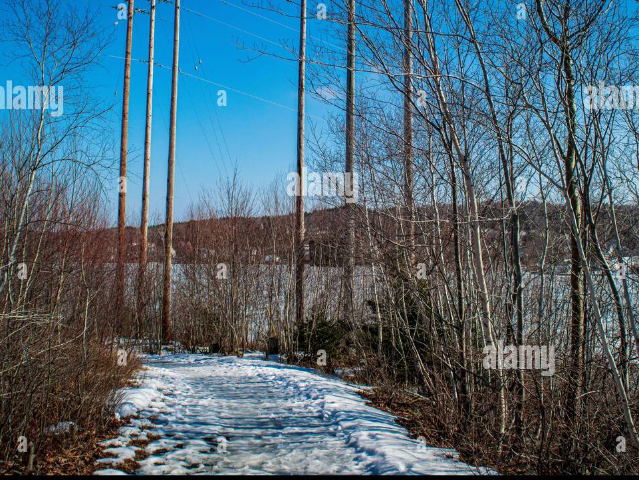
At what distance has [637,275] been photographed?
802 centimetres

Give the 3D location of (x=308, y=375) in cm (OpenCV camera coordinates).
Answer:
(-22, 276, 1091)

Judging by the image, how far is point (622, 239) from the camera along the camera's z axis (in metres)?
9.07

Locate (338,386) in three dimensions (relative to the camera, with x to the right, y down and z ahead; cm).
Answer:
(35, 263, 960)

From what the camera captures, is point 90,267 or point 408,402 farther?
point 90,267

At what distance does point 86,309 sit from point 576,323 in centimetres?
668

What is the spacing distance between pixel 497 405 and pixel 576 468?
1.19 meters

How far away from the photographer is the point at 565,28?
5.09 m

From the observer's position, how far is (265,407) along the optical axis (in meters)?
7.91

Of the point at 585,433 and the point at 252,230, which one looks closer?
the point at 585,433

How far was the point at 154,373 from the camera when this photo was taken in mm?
10604

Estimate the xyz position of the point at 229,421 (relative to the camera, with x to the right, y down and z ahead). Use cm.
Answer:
(-120, 240, 707)

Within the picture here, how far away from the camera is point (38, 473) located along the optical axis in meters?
4.79

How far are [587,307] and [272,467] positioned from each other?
441 centimetres

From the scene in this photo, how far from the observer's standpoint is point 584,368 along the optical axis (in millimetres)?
5810

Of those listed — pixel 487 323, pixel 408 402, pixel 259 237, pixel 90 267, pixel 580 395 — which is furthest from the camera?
pixel 259 237

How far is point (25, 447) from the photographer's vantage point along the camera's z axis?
5027 millimetres

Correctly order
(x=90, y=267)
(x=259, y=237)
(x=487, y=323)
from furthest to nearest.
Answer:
(x=259, y=237) > (x=90, y=267) > (x=487, y=323)

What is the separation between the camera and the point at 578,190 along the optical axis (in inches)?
222

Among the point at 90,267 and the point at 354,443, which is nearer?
the point at 354,443

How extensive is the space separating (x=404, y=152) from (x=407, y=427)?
4.21m

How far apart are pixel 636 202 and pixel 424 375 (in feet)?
14.0

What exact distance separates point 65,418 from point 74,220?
3.87 meters
